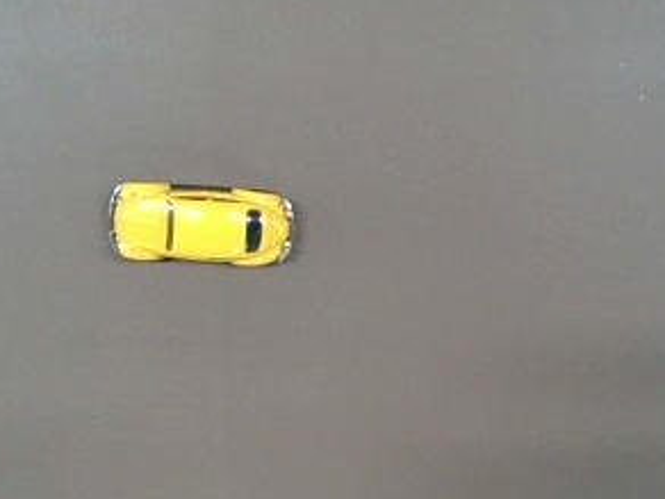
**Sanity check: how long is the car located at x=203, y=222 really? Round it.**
11 cm

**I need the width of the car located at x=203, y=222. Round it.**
4 cm

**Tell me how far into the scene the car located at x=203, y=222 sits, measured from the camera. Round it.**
52 cm

